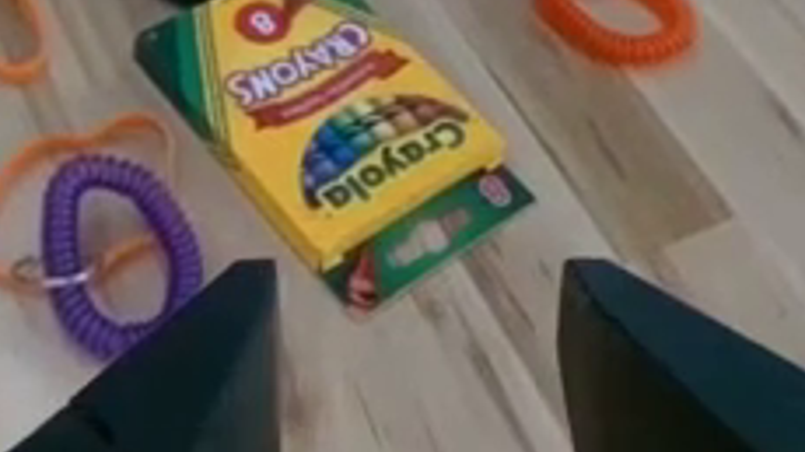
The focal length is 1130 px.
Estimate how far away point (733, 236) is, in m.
0.342
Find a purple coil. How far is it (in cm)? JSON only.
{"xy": [89, 173], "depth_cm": 31.2}
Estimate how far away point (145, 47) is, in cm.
35.7
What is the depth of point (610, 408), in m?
0.091
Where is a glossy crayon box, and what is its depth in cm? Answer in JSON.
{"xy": [348, 134], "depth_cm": 33.9}
